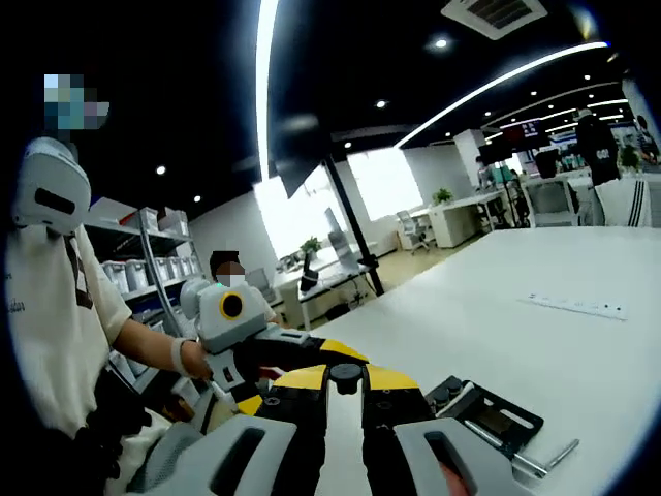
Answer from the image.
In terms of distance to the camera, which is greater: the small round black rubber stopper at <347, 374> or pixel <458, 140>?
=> Pixel <458, 140>.
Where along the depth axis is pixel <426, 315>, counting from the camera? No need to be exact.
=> About 0.5 m.
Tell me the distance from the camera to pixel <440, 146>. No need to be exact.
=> About 5.5 m.
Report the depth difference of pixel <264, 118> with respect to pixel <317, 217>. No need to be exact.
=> About -2.7 m.
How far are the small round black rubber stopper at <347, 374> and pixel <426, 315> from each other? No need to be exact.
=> About 0.5 m.
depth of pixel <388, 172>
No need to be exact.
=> About 5.3 m.
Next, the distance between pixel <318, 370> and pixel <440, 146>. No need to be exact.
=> About 7.2 m.
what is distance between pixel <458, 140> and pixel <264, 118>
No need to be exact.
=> About 4.9 m.
